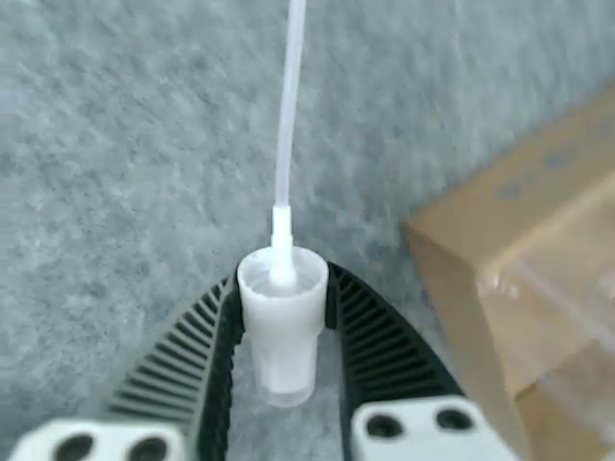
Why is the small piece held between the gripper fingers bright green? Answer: It isn't green; the piece held between the fingers is white.
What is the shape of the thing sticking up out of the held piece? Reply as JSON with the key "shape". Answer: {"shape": "long thin tube"}
what depth is the spot at pixel [60, 273] at
I need it in cm. Answer: Approximately 15.8 centimetres
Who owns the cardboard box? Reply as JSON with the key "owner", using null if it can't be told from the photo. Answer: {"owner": null}
Okay, the spot at pixel [247, 57] versus the cardboard box at [509, 279]: which one's closer to the camera? Answer: The spot at pixel [247, 57]
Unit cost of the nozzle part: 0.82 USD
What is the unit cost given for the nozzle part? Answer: The unit cost given is 0.82 USD.
